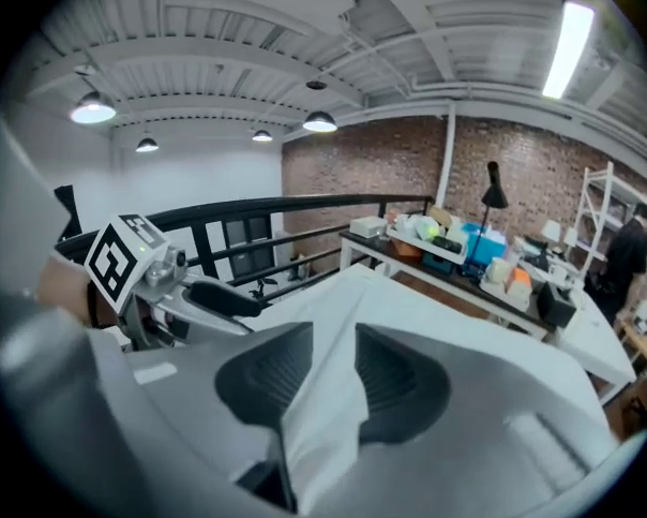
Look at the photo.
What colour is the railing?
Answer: black
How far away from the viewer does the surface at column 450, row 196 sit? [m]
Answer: 2.00
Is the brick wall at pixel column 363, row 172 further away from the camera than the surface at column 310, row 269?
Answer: No
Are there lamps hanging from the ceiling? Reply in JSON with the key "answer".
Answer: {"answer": "yes"}
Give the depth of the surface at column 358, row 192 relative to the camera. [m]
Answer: 3.39
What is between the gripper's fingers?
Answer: white cloth
